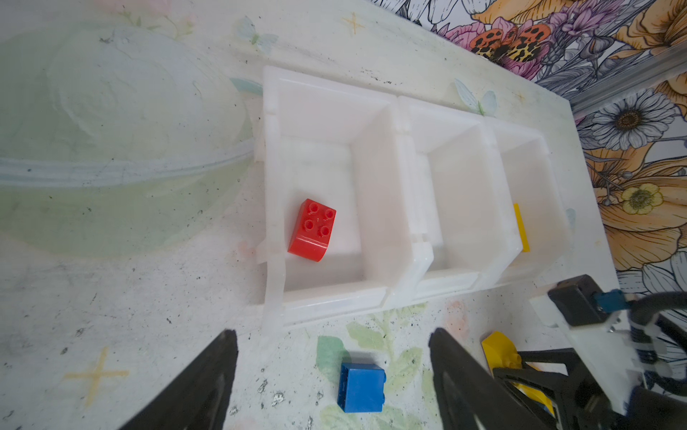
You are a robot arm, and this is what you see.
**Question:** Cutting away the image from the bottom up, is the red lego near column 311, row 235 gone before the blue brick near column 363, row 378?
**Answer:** no

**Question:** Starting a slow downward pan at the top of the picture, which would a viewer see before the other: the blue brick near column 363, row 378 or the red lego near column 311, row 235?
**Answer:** the red lego

